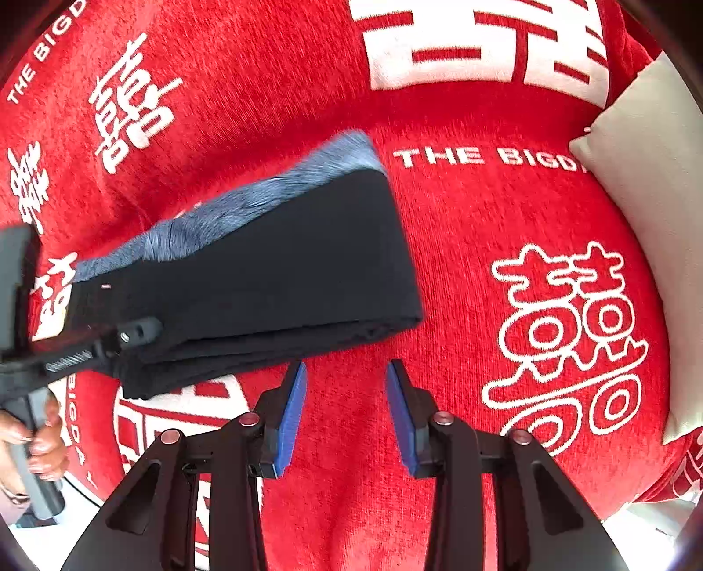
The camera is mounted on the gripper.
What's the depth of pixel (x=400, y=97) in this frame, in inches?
8.6 in
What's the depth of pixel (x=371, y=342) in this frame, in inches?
7.3 in
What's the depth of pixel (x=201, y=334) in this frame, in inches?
6.9 in
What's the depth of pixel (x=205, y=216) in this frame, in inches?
8.3 in
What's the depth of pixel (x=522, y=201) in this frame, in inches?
8.0 in
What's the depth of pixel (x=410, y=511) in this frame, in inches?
5.6 in
